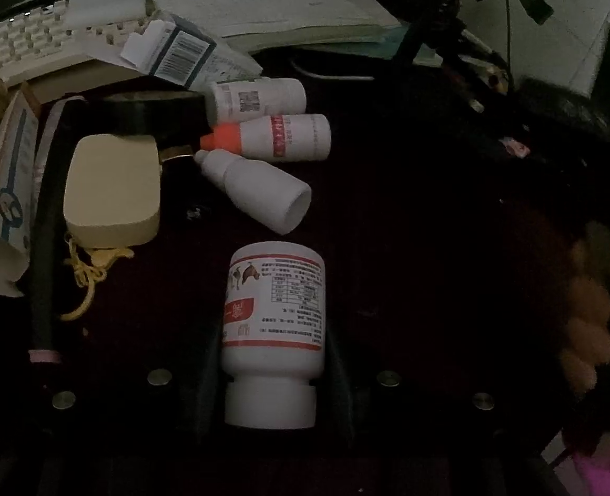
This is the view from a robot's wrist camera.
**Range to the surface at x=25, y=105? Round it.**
5 inches

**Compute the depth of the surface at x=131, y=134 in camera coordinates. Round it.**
6 inches

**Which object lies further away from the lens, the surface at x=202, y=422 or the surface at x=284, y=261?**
the surface at x=284, y=261

